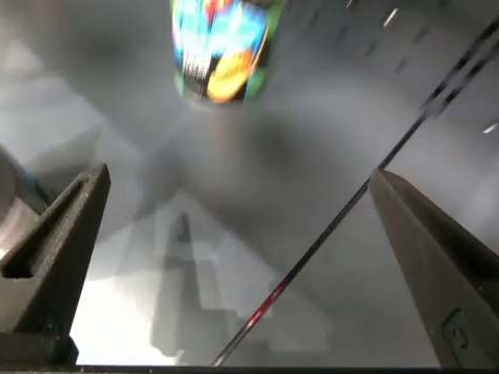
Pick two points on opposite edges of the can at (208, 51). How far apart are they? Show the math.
Real size ≈ 6.3 cm
Edges: (175, 51), (270, 51)
Size in the image = 270 - 175 = 95 px
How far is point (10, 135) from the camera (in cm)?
23.9
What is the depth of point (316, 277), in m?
0.200
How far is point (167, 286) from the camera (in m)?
0.193
